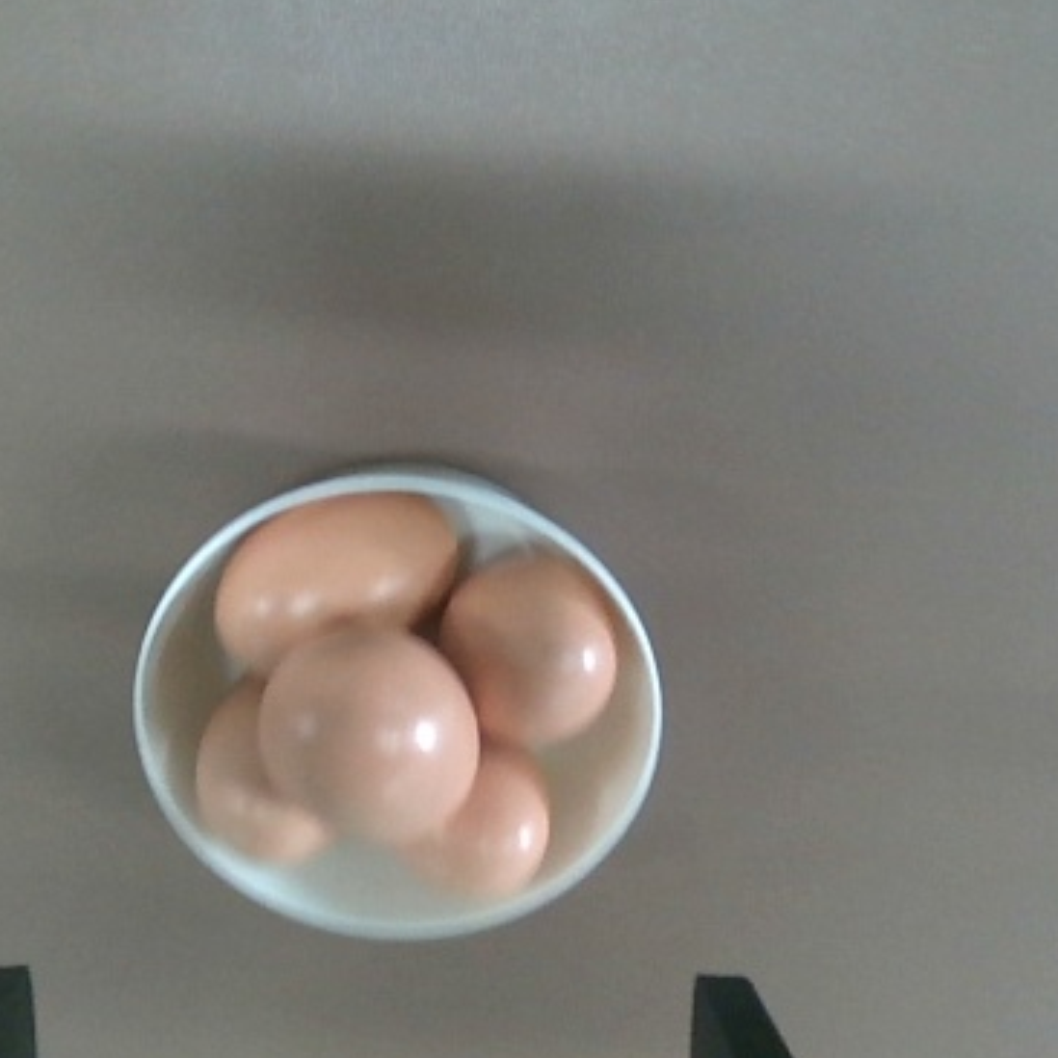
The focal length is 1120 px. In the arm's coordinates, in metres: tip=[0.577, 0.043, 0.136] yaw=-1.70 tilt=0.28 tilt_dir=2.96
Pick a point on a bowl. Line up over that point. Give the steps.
Bowl: at (388, 912)
Spot straight below the gripper: (397, 755)
Offset right in the image ~ -0.006 m
Offset up in the image ~ -0.062 m
Image right, in the arm's axes = (cos(yaw), sin(yaw)) = (cos(-1.70), sin(-1.70)) = (-0.129, -0.992)
Image up, in the arm's axes = (-sin(yaw), cos(yaw)) = (0.992, -0.129)
Move = offset right * image right + offset up * image up = -0.006 * (-0.129, -0.992) + (-0.062) * (0.992, -0.129) = (-0.061, 0.014) m
Goal = tip + move = (0.577, 0.043) + (-0.061, 0.014) = (0.516, 0.057) m
Distance to move = sqrt((-0.061)**2 + 0.014**2) = 0.063 m
Lined up before the move (within 0.02 m)? 0.063 >= 0.02, so no
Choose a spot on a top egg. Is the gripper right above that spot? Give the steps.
Top egg: at (368, 729)
Spot straight below the gripper: (397, 755)
Offset right in the image ~ -0.006 m
Offset up in the image ~ 0.005 m
Image right, in the arm's axes = (cos(yaw), sin(yaw)) = (cos(-1.70), sin(-1.70)) = (-0.129, -0.992)
Image up, in the arm's axes = (-sin(yaw), cos(yaw)) = (0.992, -0.129)
Move = offset right * image right + offset up * image up = -0.006 * (-0.129, -0.992) + 0.005 * (0.992, -0.129) = (0.006, 0.005) m
Goal = tip + move = (0.577, 0.043) + (0.006, 0.005) = (0.583, 0.048) m
Distance to move = sqrt(0.006**2 + 0.005**2) = 0.008 m
Lined up (within 0.02 m)? 0.008 < 0.02, so yes
